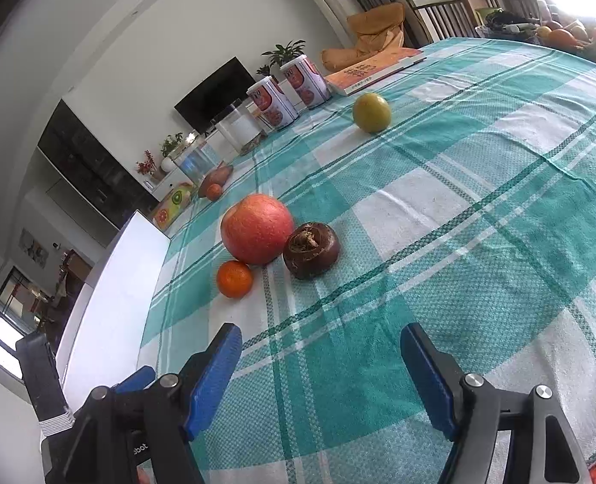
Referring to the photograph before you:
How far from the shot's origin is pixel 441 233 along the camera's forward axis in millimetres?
157

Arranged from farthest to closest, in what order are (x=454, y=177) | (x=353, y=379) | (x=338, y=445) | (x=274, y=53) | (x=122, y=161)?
(x=122, y=161) → (x=274, y=53) → (x=454, y=177) → (x=353, y=379) → (x=338, y=445)

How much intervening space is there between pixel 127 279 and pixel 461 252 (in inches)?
17.16

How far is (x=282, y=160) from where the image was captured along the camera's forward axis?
0.410m

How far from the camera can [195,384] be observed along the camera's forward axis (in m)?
0.072

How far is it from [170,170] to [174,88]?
97.6cm

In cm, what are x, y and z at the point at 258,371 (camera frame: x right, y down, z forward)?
(-3.0, 9.2, 17.2)

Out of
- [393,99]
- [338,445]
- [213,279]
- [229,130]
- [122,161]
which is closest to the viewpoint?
[338,445]

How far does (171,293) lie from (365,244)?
0.291 m

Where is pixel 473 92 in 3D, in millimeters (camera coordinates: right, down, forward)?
(217, -197, 242)

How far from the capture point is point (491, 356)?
9.3 centimetres

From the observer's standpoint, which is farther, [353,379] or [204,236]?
[204,236]

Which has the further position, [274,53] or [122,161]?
[122,161]

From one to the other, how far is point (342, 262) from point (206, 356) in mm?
128

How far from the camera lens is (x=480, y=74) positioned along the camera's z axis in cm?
26.1

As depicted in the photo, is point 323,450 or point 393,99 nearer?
point 323,450

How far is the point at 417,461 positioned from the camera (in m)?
0.080

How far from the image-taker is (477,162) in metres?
0.176

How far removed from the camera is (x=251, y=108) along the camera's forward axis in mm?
537

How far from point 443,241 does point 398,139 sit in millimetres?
159

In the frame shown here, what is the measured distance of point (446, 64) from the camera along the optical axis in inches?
13.37

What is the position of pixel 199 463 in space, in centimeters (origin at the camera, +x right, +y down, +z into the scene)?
(-8.2, 17.0, 14.1)

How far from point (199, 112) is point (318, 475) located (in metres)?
3.113
